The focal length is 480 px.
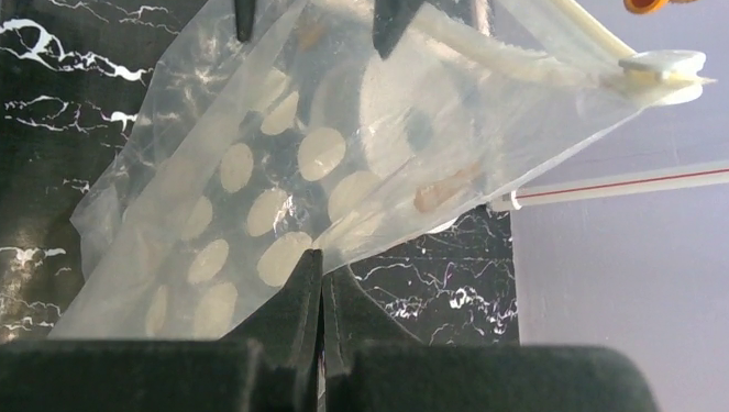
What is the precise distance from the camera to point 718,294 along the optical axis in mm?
622

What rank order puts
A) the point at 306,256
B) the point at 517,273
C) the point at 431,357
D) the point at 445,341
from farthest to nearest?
the point at 517,273
the point at 445,341
the point at 306,256
the point at 431,357

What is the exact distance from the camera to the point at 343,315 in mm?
91

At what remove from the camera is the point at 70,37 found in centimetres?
29.7

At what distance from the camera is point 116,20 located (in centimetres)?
32.1

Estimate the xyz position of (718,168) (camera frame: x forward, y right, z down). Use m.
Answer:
(0.542, 0.382, -0.041)

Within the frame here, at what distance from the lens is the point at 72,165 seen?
291mm

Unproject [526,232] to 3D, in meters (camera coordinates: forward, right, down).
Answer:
(0.776, 0.254, 0.041)

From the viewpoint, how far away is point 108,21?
317 millimetres

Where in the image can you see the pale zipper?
(581, 18)

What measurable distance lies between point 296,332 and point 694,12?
2.549ft

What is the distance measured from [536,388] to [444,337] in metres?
0.593

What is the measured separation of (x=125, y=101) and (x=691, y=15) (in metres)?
0.710

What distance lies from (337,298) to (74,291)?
258mm

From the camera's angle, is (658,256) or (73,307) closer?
(73,307)

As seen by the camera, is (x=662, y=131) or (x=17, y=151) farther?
(x=662, y=131)

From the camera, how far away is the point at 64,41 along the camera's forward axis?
29.4cm

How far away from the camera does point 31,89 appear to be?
10.87 inches
